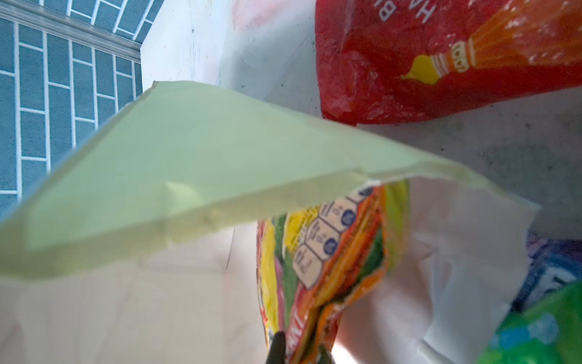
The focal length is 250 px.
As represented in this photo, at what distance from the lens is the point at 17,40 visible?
0.490 meters

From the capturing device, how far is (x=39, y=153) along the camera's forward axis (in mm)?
485

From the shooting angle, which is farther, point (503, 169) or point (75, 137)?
point (75, 137)

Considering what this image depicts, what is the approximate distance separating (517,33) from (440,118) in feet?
0.228

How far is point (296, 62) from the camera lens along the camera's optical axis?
0.834ft

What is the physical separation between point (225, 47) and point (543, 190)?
1.167 ft

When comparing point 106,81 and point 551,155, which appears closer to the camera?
point 551,155

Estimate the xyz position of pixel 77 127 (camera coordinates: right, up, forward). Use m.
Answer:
(-0.475, 0.112, 0.539)

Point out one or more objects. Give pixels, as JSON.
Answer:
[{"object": "orange packet", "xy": [331, 255]}, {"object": "paper bag", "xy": [156, 155]}]

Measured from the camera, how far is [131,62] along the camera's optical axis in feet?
2.105

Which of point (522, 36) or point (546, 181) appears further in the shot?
point (546, 181)

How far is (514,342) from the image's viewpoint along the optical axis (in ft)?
0.348

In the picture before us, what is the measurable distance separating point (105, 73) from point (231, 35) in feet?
1.479

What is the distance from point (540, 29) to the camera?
96 mm

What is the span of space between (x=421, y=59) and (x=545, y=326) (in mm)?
119

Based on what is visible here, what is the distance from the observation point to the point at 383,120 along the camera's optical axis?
16.0cm

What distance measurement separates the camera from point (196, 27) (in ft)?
1.356

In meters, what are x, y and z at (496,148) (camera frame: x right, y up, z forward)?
(0.117, 0.017, 0.147)
